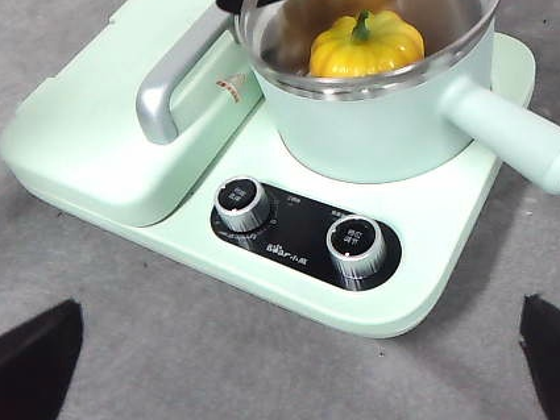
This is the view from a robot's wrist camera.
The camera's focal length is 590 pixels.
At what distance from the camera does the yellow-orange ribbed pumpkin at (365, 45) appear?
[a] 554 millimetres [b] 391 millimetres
b
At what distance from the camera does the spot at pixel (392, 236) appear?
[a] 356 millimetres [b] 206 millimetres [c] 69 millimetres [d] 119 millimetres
a
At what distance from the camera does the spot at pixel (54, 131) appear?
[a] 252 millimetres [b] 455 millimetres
b
